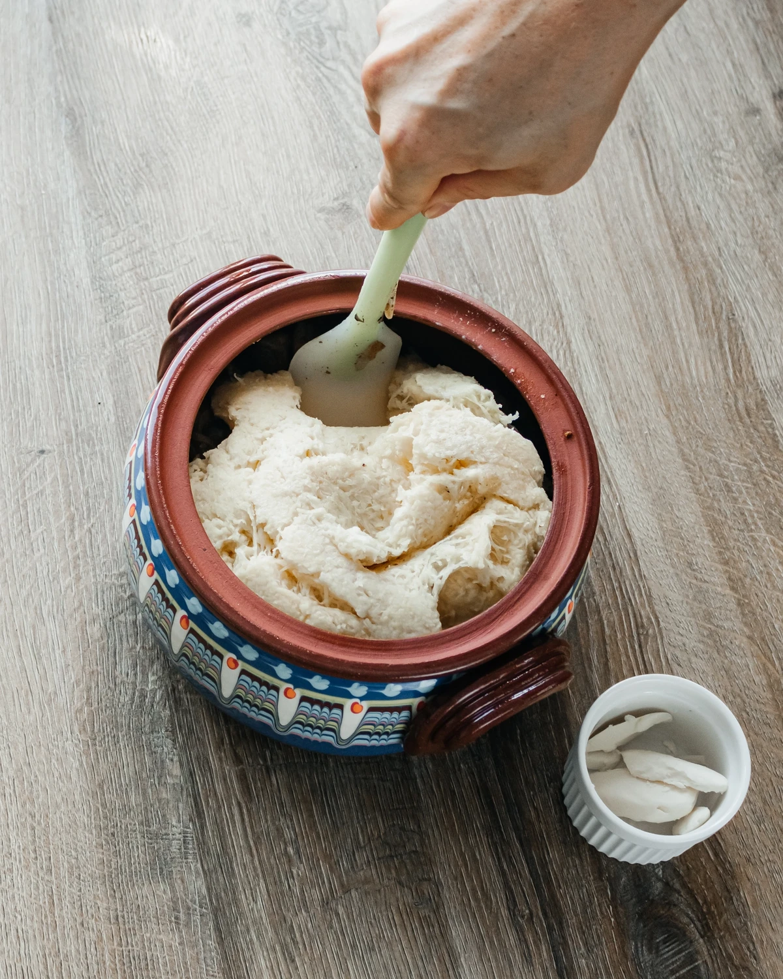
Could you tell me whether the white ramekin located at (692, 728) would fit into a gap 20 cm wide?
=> Yes.
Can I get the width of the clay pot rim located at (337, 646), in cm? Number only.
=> 20.9
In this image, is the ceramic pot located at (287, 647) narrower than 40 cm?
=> Yes.
